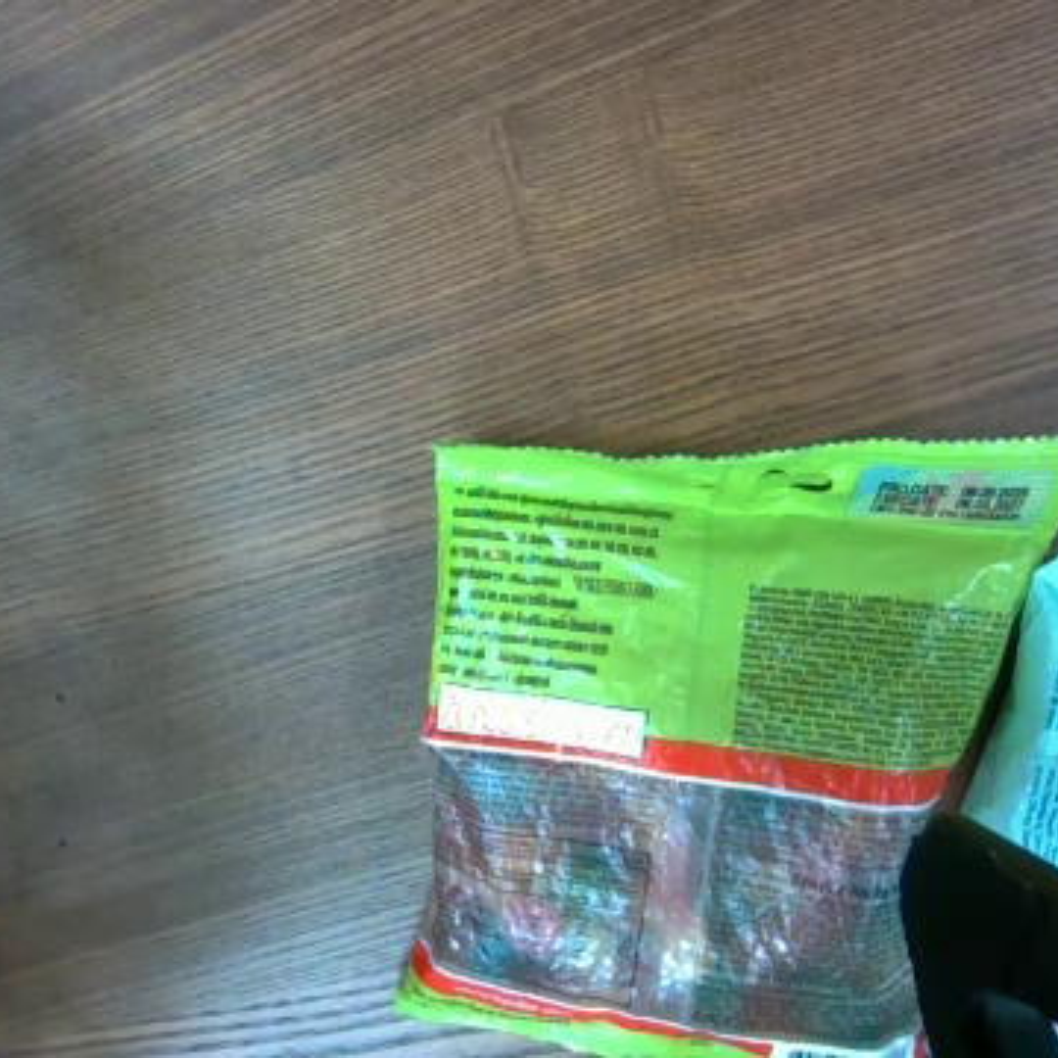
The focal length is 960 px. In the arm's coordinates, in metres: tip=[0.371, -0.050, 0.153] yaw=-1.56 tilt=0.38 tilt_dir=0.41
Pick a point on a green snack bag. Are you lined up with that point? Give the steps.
Green snack bag: at (730, 618)
Where the gripper would land: (519, 616)
Error right in the image ≈ 0.049 m
Error up in the image ≈ 0.001 m
Image right, in the arm's axes = (cos(yaw), sin(yaw)) = (cos(-1.56), sin(-1.56)) = (0.011, -1.000)
Image up, in the arm's axes = (-sin(yaw), cos(yaw)) = (1.000, 0.011)
Move = error right × image right + error up × image up = 0.049 × (0.011, -1.000) + 0.001 × (1.000, 0.011) = (0.002, -0.049) m
Target = tip + move = (0.371, -0.050) + (0.002, -0.049) = (0.373, -0.099) m
Distance to move = √(0.002² + (-0.049)²) = 0.049 m
Lined up (within 0.02 m)? 0.049 ≥ 0.02, so no
